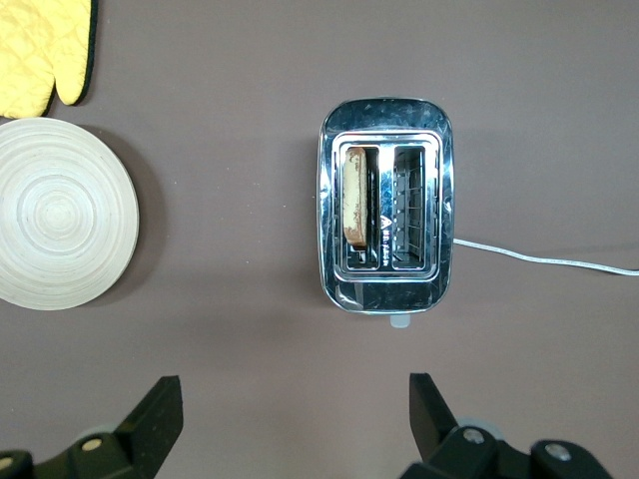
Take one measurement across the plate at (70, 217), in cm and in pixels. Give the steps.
True size: about 29.2 cm
Opposite edges: (69, 124), (69, 307)
Size in pixels = 307 - 124 = 183 px
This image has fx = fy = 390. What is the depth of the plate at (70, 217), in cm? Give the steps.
Distance from the camera = focal length * true size / size in pixels = 390 * 29.2 / 183 = 62.2 cm
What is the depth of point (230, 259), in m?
0.63
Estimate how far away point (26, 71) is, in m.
0.60
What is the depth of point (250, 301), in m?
0.64
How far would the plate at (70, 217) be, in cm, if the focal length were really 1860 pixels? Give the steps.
Distance from the camera = focal length * true size / size in pixels = 1860 * 29.2 / 183 = 296.8 cm
